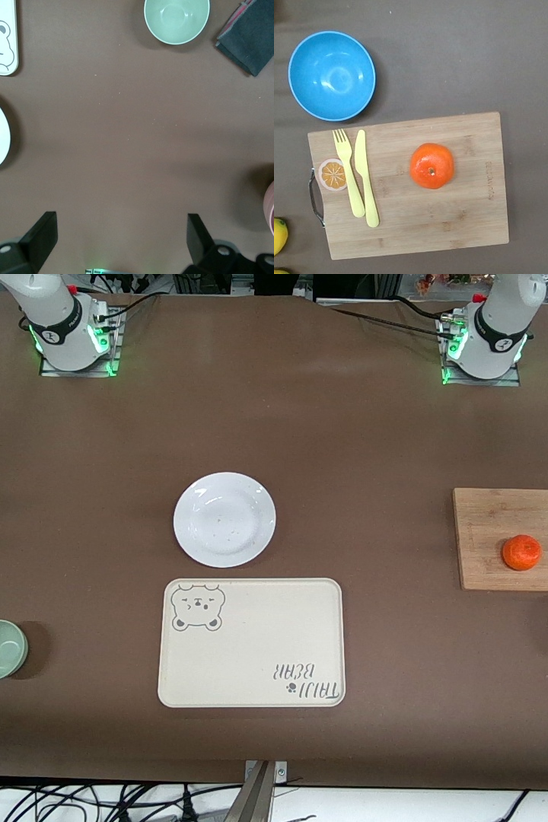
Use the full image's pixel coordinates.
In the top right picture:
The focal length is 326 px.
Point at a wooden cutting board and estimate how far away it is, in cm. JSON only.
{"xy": [411, 227], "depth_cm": 58.1}
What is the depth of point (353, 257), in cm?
59.5
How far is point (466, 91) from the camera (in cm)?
55.2
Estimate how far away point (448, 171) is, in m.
0.510
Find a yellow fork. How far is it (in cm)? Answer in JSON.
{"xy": [349, 172], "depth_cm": 55.9}
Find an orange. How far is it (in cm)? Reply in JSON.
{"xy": [431, 167], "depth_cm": 50.3}
